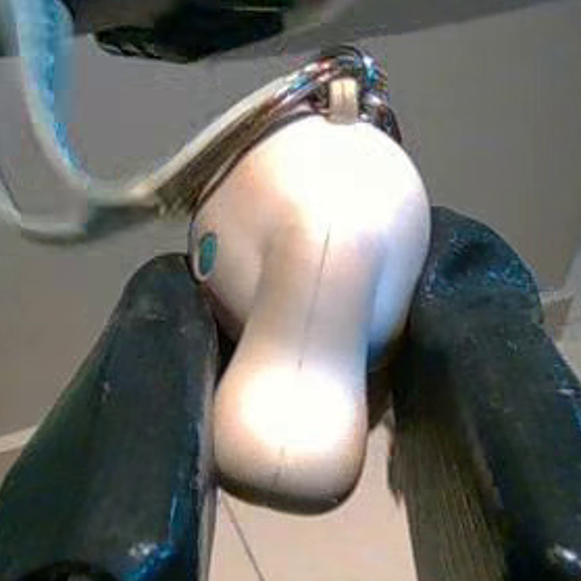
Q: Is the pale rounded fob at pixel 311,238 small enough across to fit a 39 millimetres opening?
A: Yes.
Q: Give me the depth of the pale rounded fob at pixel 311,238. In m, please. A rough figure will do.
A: Approx. 0.08 metres.
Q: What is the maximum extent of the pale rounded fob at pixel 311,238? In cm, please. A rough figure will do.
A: Approx. 4 centimetres.
